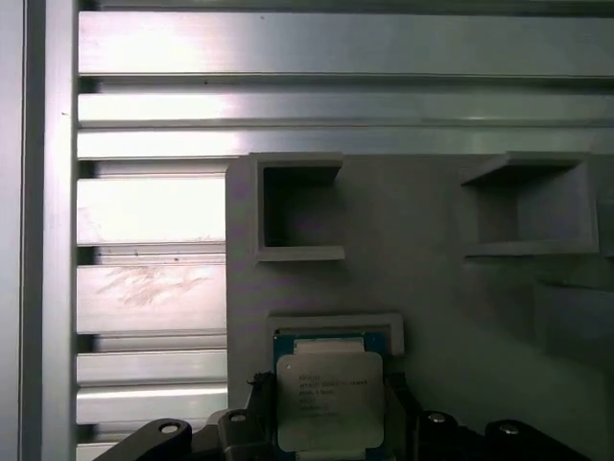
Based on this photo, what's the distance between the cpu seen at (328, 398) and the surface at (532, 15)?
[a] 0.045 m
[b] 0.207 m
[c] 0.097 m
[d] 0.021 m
[b]
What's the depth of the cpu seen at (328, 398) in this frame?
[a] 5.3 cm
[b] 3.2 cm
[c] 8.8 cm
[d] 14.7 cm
[d]
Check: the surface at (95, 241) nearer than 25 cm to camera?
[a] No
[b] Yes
[b]
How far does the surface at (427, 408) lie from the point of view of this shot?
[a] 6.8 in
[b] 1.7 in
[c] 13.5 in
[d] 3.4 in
[a]
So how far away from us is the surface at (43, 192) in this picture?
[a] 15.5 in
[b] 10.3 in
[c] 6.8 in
[c]
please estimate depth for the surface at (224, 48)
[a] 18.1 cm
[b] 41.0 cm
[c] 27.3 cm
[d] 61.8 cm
[a]
